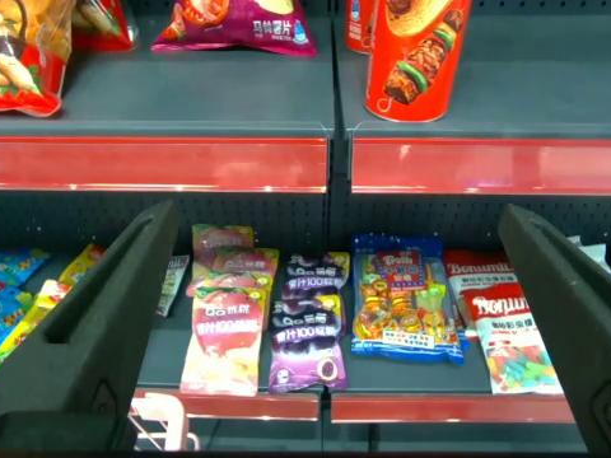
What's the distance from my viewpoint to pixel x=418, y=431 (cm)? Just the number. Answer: 88.9
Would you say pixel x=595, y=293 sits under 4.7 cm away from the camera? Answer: no
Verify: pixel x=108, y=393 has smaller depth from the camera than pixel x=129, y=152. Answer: yes
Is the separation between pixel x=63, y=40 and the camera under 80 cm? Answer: yes
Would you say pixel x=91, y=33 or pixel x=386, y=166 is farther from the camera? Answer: pixel x=91, y=33
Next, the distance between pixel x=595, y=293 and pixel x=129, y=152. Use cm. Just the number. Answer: 30.0
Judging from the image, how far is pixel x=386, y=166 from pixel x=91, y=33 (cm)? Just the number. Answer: 35.2
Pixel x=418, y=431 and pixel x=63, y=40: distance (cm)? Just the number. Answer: 92.9
